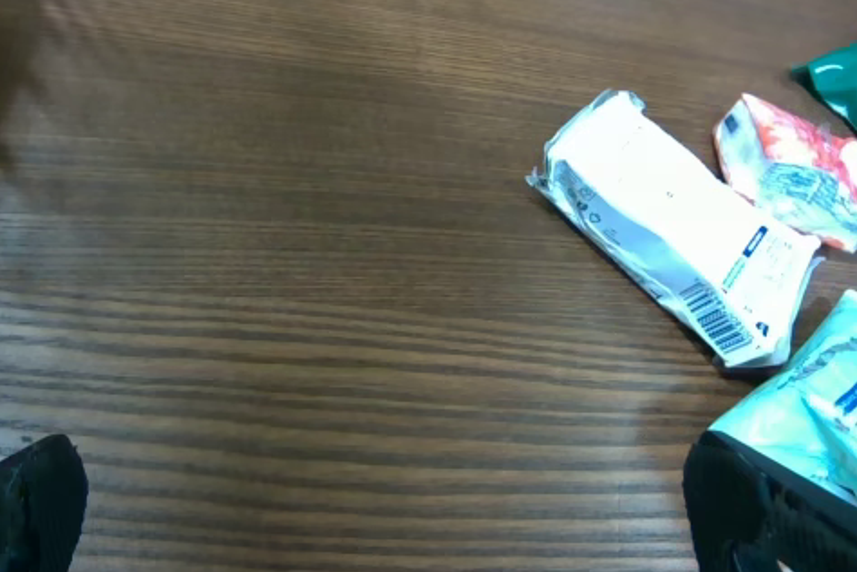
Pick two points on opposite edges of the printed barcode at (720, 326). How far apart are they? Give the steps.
Real span ≈ 2.9 cm
Edges: (689, 288), (739, 348)
Span in pixels = √((739 - 689)² + (348 - 288)²) = 78 px
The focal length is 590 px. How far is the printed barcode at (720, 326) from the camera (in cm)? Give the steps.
Depth = focal length × real span / span in pixels = 590 × 2.9 / 78 = 21.9 cm
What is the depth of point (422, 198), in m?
0.25
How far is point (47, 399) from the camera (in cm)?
18.1
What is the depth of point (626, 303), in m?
0.25
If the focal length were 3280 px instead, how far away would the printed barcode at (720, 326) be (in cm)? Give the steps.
Depth = focal length × real span / span in pixels = 3280 × 2.9 / 78 = 121.9 cm
